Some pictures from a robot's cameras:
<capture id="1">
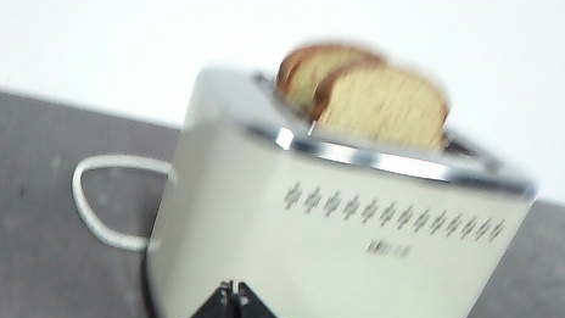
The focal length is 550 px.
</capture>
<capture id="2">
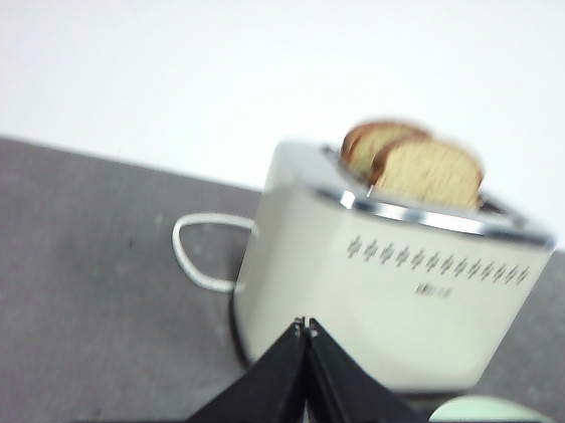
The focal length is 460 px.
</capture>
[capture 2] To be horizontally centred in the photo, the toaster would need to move left.
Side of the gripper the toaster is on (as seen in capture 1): right
